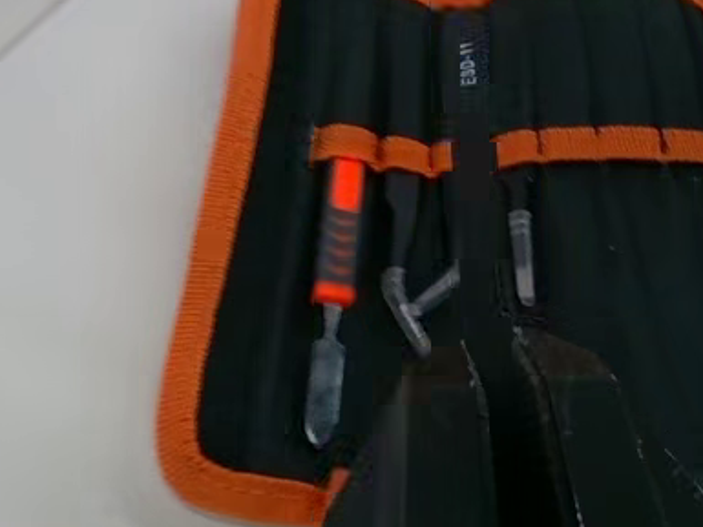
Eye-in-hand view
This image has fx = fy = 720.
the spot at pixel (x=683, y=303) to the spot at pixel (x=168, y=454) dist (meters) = 0.122
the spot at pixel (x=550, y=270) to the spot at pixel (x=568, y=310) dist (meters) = 0.012
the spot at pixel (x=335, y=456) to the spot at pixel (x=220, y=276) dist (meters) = 0.049
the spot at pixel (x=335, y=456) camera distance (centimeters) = 15.5
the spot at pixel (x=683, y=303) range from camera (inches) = 6.5
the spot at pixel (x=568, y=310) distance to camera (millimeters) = 168
